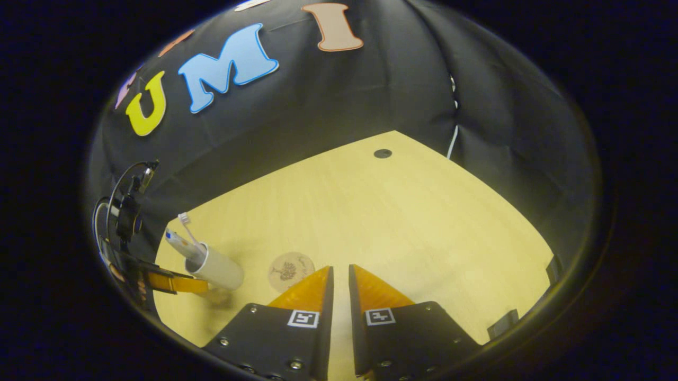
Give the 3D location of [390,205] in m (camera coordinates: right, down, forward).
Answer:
(0.101, 0.024, 0.328)

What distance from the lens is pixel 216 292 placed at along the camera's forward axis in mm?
238

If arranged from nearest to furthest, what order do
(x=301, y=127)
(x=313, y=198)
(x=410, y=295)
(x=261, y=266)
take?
(x=410, y=295) < (x=261, y=266) < (x=313, y=198) < (x=301, y=127)

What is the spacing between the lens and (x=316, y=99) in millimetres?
435

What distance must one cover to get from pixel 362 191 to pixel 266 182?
325 millimetres

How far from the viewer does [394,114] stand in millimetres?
512

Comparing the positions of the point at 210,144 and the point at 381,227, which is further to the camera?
the point at 210,144

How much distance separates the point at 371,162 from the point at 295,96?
31.8 centimetres

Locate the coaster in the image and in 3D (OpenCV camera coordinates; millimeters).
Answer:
[290,270], at (-86, 149, 263)

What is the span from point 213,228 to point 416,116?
782 mm

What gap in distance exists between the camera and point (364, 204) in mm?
350

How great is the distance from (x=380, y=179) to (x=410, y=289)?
28.0 centimetres

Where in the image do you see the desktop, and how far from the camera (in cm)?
(424, 222), 27.5 cm

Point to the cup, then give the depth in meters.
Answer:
(214, 270), 0.202 meters

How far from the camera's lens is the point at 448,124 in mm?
482

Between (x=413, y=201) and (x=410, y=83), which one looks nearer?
(x=413, y=201)

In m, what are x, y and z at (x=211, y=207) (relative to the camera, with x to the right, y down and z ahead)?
(-0.480, 0.055, 0.507)

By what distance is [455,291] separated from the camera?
16.5 cm

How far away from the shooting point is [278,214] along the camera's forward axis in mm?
390

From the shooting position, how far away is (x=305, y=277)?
24.8 centimetres
